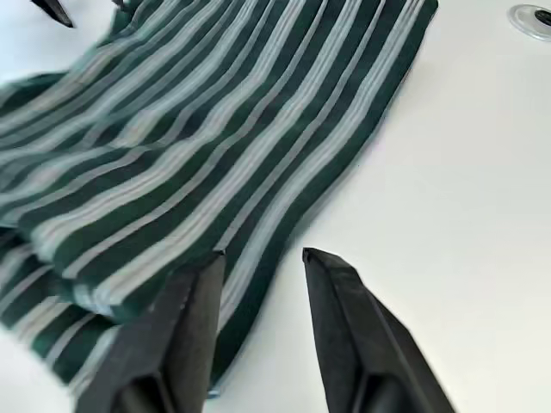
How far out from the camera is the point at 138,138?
0.666ft

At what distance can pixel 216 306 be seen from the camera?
85mm

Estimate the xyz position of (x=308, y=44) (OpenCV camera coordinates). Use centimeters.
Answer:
(3.0, -15.5, 22.5)

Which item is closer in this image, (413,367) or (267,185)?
(413,367)

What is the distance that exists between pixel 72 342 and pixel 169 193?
0.319ft

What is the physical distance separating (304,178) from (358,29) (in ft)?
0.46

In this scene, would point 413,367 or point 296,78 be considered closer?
point 413,367

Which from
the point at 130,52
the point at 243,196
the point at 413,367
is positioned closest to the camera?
the point at 413,367

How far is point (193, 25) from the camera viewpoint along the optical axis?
0.26 metres

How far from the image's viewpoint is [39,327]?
0.14 metres

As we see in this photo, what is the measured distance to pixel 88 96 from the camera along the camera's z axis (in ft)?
0.77

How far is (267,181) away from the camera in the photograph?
0.605 feet

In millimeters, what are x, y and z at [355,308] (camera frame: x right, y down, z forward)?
(19, 20, 61)

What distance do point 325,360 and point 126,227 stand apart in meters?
0.13

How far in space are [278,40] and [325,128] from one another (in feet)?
0.33

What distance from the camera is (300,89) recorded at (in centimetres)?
22.1

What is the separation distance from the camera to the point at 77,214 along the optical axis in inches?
5.98

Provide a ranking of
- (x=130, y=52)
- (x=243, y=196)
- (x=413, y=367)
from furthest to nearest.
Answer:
(x=130, y=52), (x=243, y=196), (x=413, y=367)

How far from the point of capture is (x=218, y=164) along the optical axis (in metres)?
0.19

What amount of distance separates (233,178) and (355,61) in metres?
0.14

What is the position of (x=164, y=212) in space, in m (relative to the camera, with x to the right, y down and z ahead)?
(-0.068, -0.007, 0.165)

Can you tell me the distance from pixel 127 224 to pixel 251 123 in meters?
0.12

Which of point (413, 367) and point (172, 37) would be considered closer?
point (413, 367)
